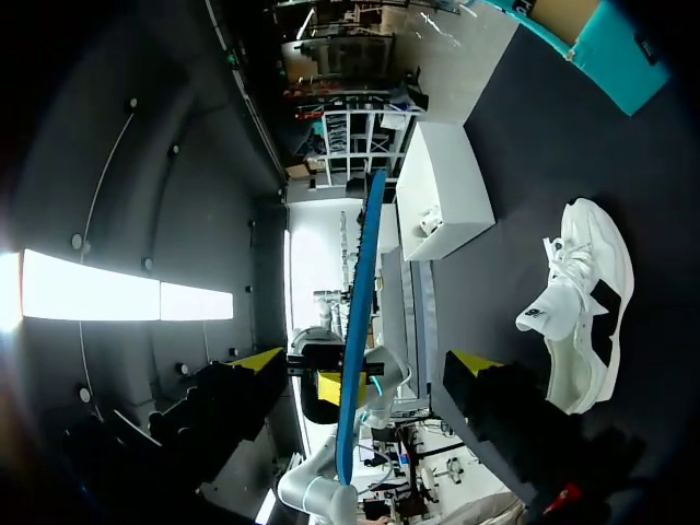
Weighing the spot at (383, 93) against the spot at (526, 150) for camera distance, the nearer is the spot at (526, 150).
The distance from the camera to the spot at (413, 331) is 1.3 m.
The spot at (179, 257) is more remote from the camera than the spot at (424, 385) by 1.1 m.
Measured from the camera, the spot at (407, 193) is 0.8 m away.
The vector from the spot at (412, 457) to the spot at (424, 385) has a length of 0.9 m.
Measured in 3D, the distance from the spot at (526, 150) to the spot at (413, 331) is 1.1 m.
